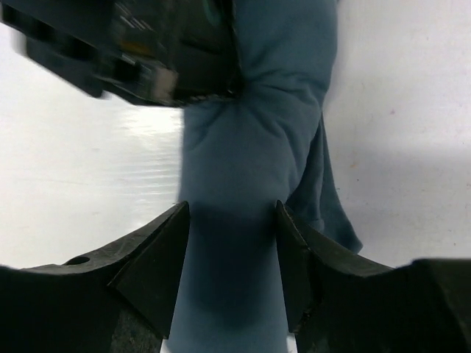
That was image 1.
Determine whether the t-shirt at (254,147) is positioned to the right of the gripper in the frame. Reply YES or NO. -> YES
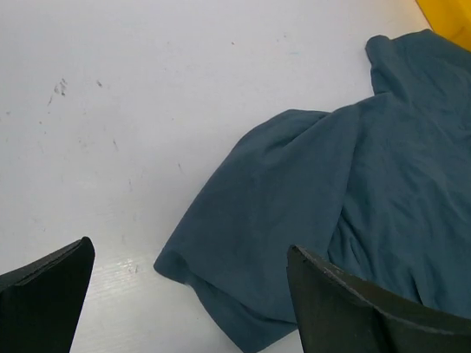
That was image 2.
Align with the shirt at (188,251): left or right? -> left
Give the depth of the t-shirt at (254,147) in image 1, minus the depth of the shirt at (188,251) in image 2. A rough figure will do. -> -24 cm
